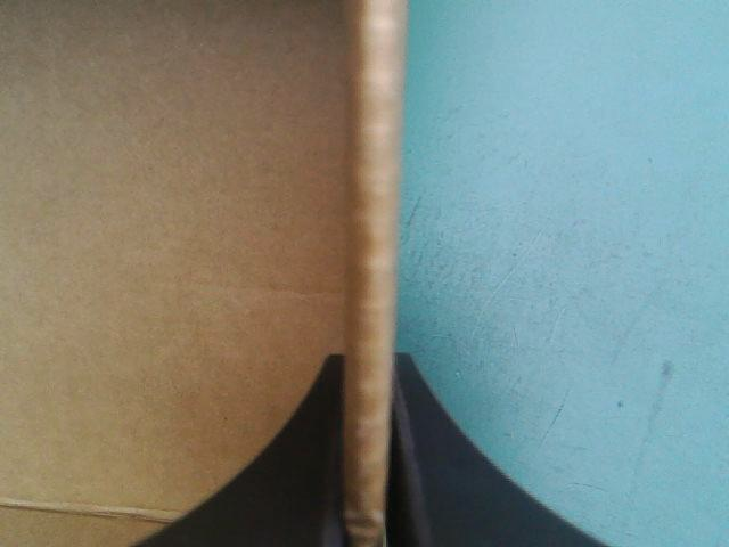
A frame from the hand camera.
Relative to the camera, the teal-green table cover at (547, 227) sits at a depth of 40cm.
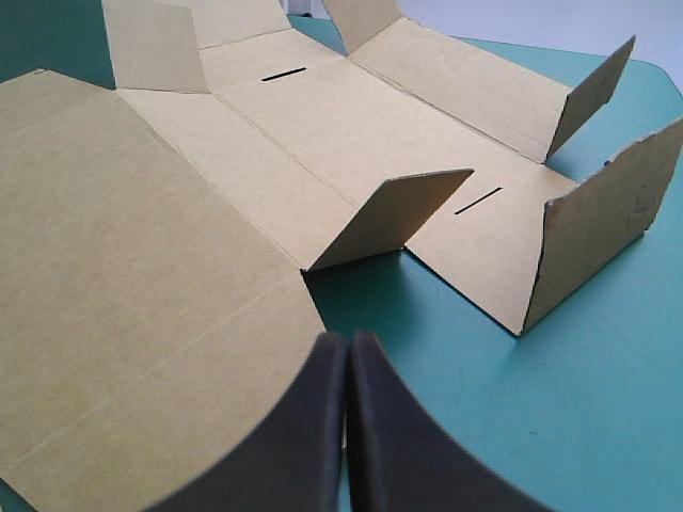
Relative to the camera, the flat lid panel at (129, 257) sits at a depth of 35cm.
